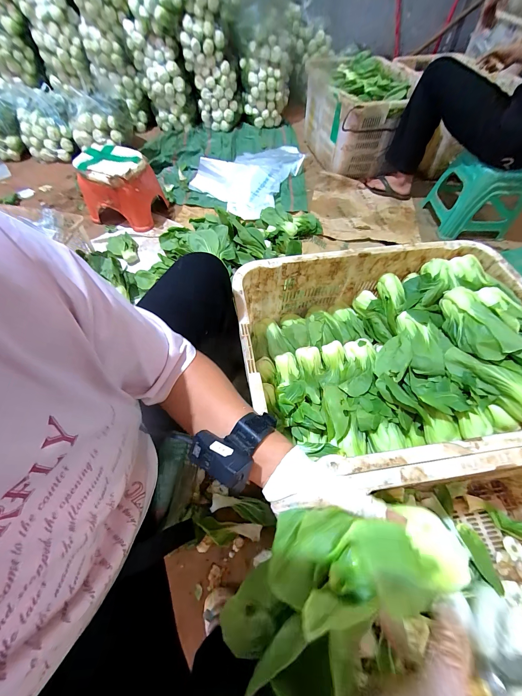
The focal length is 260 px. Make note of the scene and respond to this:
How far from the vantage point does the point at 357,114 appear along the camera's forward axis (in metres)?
1.12

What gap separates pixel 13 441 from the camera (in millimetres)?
168

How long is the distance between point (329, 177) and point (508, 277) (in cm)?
110.4

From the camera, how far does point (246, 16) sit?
1309 mm

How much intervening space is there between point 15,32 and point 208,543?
2508 mm

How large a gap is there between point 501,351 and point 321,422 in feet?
1.22

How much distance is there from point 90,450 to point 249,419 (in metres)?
0.15

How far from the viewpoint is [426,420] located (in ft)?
1.79

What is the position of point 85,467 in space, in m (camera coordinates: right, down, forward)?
(-0.147, 0.100, 0.215)

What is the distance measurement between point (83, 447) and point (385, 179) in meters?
1.67

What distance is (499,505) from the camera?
0.65m

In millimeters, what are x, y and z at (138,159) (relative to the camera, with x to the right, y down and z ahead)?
(-504, -777, 1059)

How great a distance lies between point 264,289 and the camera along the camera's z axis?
669 mm

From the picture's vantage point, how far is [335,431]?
22.23 inches

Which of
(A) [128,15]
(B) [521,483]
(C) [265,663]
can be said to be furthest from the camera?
(A) [128,15]

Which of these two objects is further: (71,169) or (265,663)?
(71,169)

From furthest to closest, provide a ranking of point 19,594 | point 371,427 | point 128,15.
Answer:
point 128,15 > point 371,427 > point 19,594

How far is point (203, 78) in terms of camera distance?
5.006 feet

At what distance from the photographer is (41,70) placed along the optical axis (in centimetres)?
143.8

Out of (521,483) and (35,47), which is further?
(35,47)

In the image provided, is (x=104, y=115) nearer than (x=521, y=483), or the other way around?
(x=521, y=483)

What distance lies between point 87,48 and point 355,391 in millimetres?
2206

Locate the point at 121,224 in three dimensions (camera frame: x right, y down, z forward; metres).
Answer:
(-0.659, -0.586, 1.218)
